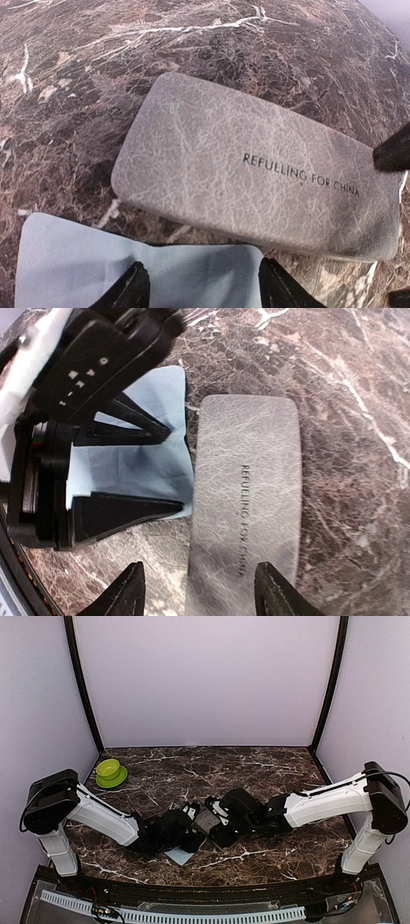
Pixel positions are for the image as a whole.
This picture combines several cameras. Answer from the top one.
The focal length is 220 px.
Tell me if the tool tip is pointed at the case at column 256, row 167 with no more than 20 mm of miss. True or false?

False.

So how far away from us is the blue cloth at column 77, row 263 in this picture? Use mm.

Around 92 mm.

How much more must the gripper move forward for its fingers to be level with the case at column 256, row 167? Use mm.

Around 16 mm.

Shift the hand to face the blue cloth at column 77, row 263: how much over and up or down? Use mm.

65 mm left, 1 mm down.

